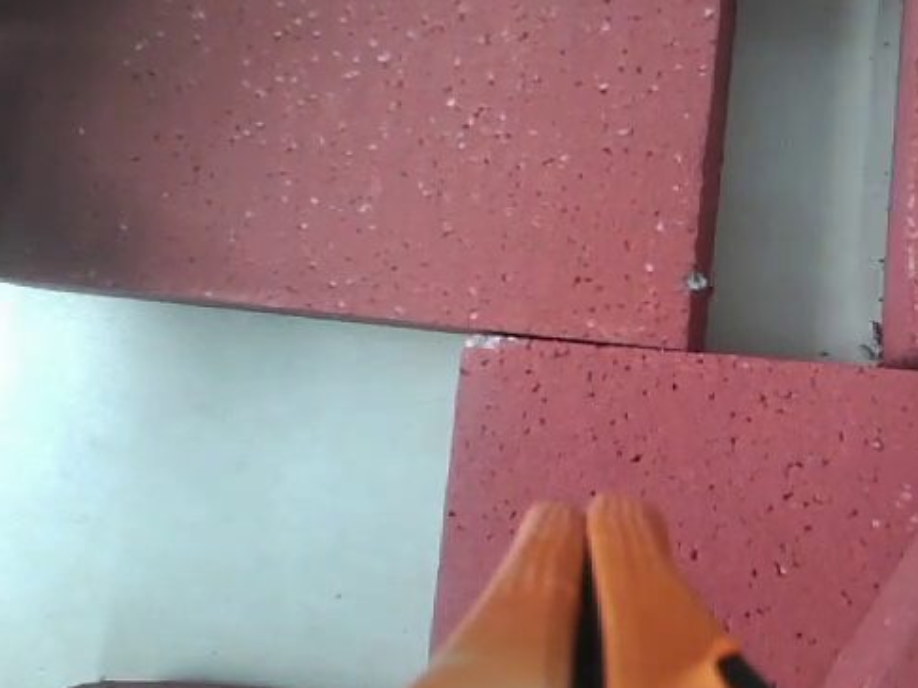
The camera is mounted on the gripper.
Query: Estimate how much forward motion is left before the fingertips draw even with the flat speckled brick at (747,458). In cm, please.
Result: 10.5 centimeters.
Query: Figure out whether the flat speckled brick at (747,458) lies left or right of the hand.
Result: The flat speckled brick at (747,458)? right.
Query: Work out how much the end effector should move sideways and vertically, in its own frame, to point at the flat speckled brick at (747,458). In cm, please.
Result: It's 4.0 centimeters to the right and 4.2 centimeters down.
